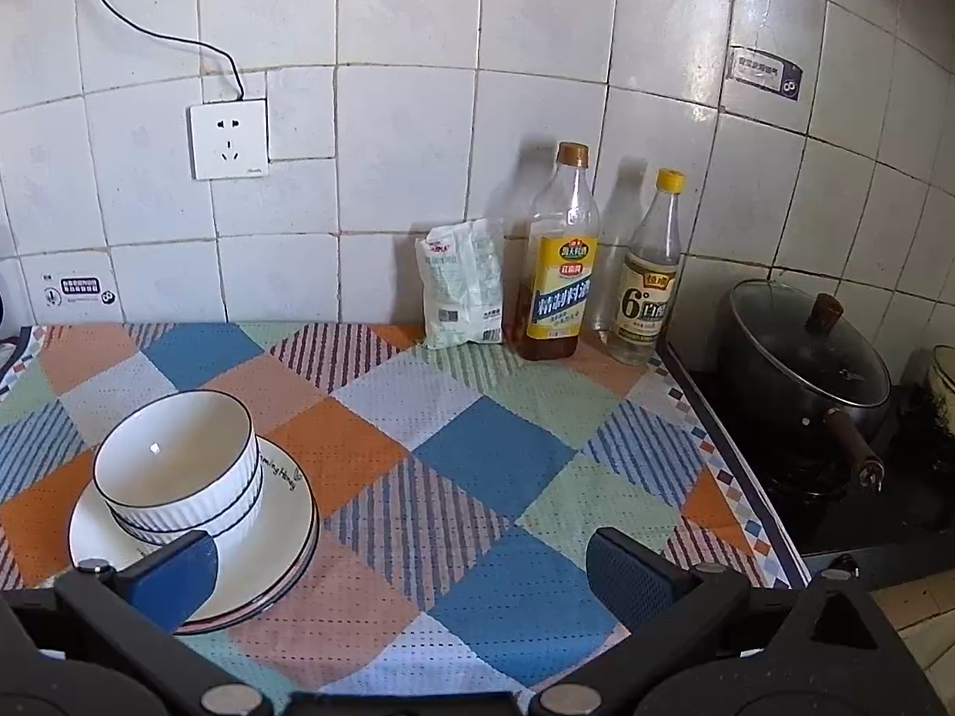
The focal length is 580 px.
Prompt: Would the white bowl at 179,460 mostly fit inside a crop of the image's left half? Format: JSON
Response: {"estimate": "yes"}

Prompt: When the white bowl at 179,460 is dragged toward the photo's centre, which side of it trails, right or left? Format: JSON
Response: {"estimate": "left"}

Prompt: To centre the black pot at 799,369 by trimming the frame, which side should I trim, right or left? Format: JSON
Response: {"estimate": "left"}

